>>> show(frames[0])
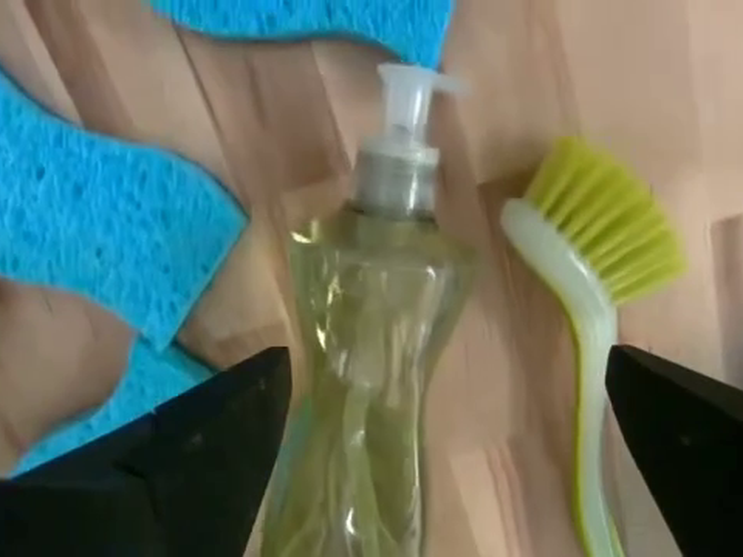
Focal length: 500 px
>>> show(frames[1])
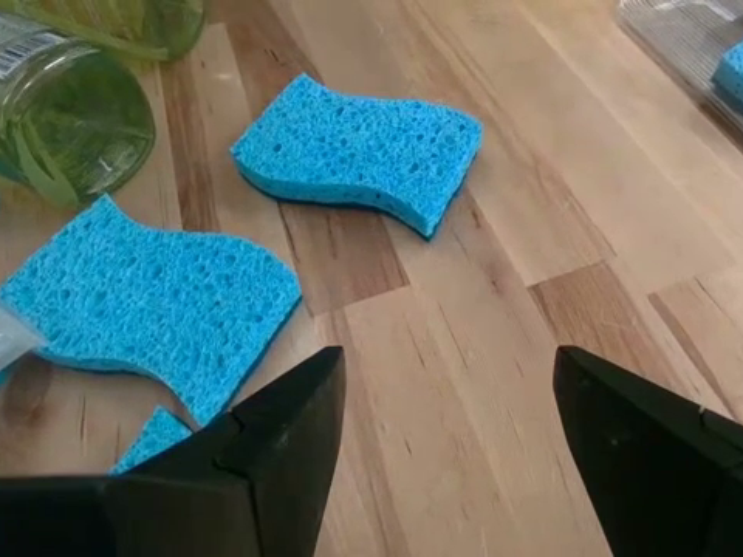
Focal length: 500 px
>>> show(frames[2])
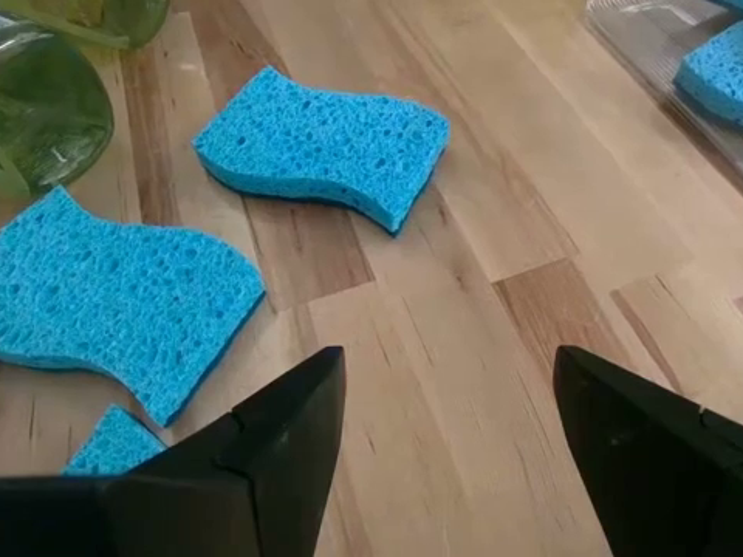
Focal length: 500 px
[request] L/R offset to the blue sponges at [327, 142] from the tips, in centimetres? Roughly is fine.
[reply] Close to 5 cm to the left.
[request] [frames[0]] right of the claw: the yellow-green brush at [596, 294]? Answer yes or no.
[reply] Yes
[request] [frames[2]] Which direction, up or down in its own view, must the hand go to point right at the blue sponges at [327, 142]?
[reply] The answer is up.
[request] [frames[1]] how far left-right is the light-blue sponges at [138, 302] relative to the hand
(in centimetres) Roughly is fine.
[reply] Best guess: 12 cm to the left.
